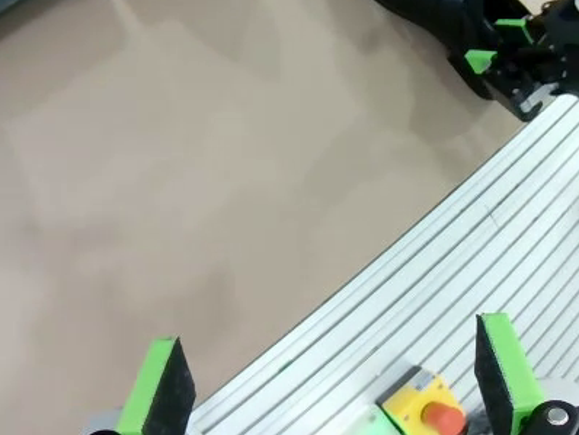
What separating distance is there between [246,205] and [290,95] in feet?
0.349

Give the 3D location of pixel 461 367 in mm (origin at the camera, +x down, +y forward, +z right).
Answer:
(208, 678, 233)

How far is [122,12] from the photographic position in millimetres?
415

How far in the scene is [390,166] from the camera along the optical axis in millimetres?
492

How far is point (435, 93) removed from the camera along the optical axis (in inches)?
20.10

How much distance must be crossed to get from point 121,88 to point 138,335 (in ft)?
0.668

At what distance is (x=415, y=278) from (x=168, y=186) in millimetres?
361

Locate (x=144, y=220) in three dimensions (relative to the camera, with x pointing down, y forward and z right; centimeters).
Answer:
(0.3, 42.2, -11.8)

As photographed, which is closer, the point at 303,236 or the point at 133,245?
the point at 133,245

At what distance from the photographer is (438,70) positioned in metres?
0.512

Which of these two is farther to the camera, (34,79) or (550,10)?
(34,79)

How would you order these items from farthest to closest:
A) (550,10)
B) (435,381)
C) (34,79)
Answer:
(435,381) > (34,79) > (550,10)

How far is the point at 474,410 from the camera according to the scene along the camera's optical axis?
68.5cm

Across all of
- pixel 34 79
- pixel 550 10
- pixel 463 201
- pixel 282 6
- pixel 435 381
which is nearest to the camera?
pixel 550 10

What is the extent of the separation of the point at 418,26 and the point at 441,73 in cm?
5.4

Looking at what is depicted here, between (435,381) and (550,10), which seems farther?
(435,381)

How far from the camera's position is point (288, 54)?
1.516 feet

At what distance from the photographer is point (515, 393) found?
0.332ft

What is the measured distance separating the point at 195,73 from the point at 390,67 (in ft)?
0.624

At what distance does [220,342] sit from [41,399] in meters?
0.163

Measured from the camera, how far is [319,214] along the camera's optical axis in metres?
0.468

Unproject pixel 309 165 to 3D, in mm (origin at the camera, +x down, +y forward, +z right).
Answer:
(-46, 466, 17)

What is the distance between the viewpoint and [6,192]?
0.385 meters
